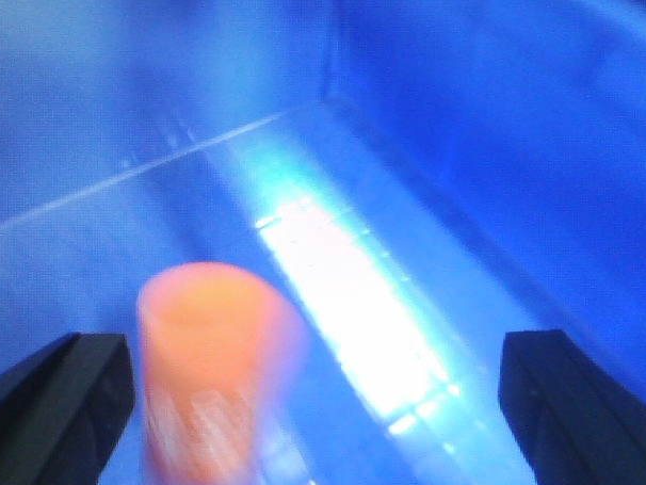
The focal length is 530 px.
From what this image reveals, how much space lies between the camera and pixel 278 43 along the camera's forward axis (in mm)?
351

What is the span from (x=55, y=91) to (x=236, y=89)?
115 mm

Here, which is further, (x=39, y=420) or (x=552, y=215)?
(x=552, y=215)

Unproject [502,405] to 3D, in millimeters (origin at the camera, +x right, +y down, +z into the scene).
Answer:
(35, 32, 108)

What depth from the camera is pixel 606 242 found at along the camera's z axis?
10.57 inches

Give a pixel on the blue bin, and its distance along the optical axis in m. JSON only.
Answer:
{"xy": [495, 120], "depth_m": 0.294}

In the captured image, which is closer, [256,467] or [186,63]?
[256,467]

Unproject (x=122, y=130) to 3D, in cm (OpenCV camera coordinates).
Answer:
(-12.7, -7.1, 33.0)

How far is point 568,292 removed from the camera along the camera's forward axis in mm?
303

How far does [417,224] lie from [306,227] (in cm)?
7.4

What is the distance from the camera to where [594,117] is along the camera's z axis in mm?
241

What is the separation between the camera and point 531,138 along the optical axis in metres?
0.277

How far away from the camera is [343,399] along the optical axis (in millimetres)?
285

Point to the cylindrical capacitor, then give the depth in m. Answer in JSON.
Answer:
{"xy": [207, 376], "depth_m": 0.211}

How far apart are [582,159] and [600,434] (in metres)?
0.207

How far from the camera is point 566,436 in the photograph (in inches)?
3.21

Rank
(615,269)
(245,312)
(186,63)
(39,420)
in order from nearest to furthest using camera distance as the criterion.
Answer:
1. (39,420)
2. (245,312)
3. (615,269)
4. (186,63)

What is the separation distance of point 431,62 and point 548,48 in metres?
0.084

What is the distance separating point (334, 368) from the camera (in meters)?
0.293
